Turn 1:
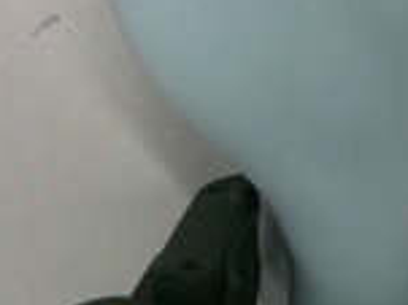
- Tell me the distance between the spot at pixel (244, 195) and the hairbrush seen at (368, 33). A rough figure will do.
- About 32 mm, straight-line.
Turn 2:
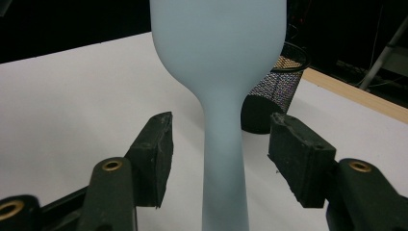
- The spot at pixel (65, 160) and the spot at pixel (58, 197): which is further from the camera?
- The spot at pixel (65, 160) is further.
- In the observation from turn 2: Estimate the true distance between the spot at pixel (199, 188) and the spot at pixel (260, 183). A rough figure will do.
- 66 mm or so.
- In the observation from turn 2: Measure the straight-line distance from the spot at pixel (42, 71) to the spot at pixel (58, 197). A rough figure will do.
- Close to 272 mm.
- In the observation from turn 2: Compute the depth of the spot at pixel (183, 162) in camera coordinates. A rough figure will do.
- Somewhere near 240 mm.
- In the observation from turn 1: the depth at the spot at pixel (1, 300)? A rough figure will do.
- Estimated at 122 mm.
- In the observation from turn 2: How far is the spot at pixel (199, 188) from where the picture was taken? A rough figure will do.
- I'd say 217 mm.
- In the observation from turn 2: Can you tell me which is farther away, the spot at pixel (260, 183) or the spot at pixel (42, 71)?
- The spot at pixel (42, 71), it's more distant.
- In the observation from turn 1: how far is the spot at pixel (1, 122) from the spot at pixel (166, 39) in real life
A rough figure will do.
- roughly 61 mm
